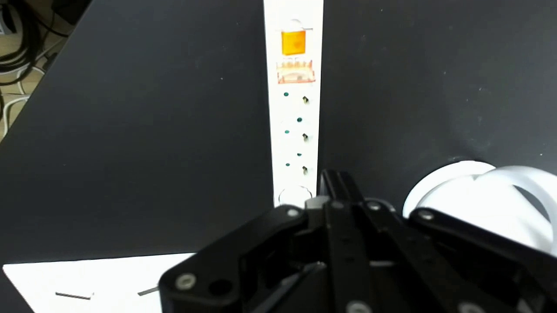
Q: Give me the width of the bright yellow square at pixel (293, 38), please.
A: 2.0 cm
